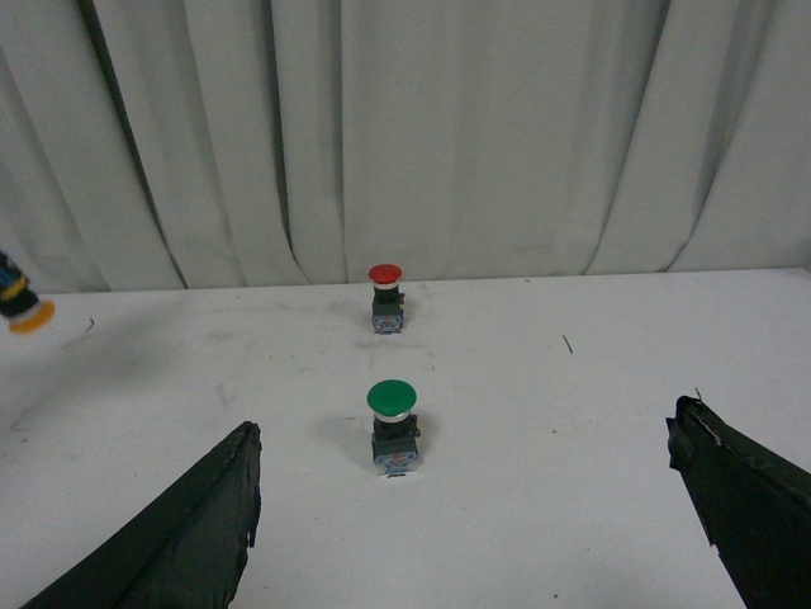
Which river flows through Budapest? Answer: The Danube
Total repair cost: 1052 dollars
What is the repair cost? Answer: The repair cost is 1052 dollars.
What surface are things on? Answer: They are on a white, slightly scuffed surface.
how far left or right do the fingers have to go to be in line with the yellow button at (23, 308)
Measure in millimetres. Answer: 309 millimetres to the left
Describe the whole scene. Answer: A red and a green mushroom-style push button stand on a white surface with a few dark marks, in front of a pale grey curtain. Part of a similar button with a yellow-orange cap is visible at the left edge. Two dark gripper fingers reach in from the lower corners.
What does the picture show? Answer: It shows push buttons with coloured domed caps on a white surface in front of a pale curtain, seen between two dark gripper fingers.
